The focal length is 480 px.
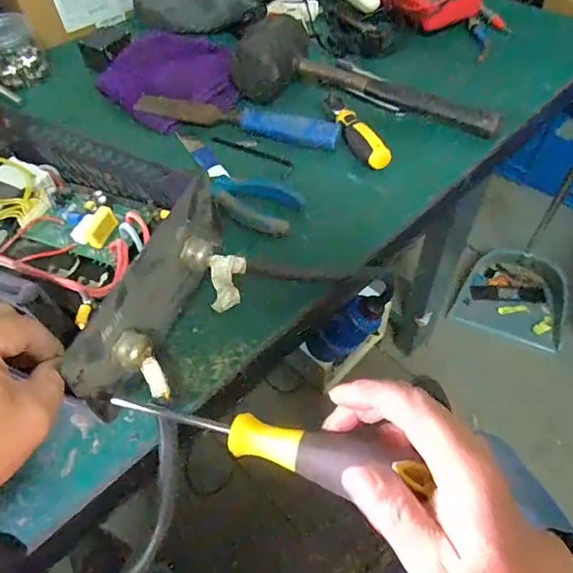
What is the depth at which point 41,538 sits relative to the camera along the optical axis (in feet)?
0.975

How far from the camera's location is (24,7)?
60.4 centimetres

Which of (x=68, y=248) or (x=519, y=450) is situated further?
(x=519, y=450)

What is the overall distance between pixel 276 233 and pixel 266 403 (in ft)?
2.573

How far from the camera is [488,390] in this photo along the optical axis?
4.433ft

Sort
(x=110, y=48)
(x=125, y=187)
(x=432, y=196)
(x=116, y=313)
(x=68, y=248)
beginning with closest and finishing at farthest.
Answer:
1. (x=116, y=313)
2. (x=68, y=248)
3. (x=125, y=187)
4. (x=432, y=196)
5. (x=110, y=48)

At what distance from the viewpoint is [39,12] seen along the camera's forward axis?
2.021ft

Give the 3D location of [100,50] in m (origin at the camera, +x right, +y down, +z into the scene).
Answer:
(-0.234, -0.296, 0.598)

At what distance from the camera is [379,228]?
1.405ft

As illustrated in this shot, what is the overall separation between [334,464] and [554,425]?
1300 mm

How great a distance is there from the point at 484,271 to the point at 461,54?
35.42 inches

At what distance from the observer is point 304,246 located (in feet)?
1.406

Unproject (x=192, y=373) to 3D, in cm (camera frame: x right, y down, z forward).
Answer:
(-7.0, 6.5, 35.8)

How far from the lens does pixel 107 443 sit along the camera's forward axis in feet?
1.085

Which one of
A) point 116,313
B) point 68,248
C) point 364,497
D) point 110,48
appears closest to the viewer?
point 364,497

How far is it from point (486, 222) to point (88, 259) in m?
1.635

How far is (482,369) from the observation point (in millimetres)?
1356

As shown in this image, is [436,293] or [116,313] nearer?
[116,313]

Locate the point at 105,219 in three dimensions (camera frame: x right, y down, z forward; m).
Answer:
(-0.133, -0.049, 0.351)

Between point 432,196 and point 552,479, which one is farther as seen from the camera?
point 552,479

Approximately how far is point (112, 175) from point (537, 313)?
123.5 cm

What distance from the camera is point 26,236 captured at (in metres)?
0.366

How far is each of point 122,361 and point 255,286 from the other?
135 mm
